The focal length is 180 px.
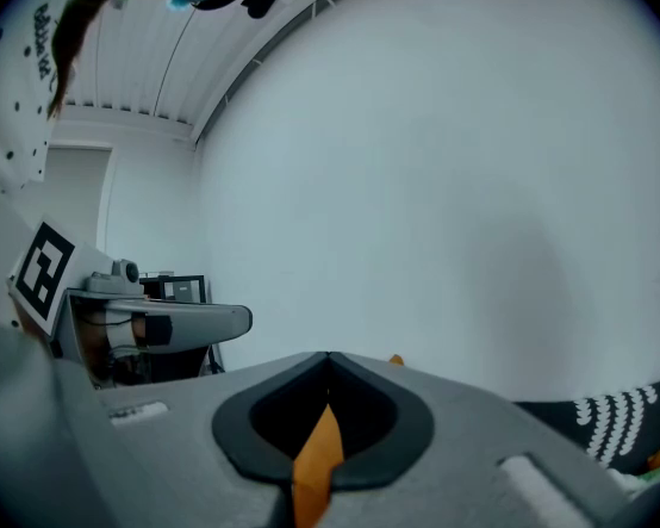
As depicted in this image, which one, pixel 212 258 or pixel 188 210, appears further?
pixel 188 210

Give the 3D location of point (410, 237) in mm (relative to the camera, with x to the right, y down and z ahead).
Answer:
(208, -68, 440)

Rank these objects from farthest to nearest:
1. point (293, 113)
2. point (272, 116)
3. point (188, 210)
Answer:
point (188, 210)
point (272, 116)
point (293, 113)

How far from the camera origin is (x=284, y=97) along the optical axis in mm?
754

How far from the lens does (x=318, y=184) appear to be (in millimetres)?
621

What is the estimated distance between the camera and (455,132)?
34.4 cm

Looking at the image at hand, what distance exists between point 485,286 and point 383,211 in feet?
1.056

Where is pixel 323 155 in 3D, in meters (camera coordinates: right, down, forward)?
(-0.024, -0.402, 0.605)

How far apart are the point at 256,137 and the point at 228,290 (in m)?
1.008

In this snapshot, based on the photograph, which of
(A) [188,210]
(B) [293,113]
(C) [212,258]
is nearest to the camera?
(B) [293,113]

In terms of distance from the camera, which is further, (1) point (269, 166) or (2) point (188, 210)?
(2) point (188, 210)

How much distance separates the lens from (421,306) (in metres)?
0.426

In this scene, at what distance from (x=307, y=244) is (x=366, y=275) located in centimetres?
25.7

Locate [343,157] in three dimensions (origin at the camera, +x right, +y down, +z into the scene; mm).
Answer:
(47, -358, 553)

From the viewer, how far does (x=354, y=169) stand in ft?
1.741

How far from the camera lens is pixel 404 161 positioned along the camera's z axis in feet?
1.429

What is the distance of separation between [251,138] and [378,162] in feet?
3.001

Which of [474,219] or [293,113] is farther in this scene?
[293,113]

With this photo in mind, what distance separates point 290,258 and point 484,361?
716mm

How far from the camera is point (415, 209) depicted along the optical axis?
42.9 centimetres

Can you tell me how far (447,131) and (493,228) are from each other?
0.902 feet

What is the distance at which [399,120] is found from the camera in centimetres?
43.0

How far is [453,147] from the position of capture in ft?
1.163
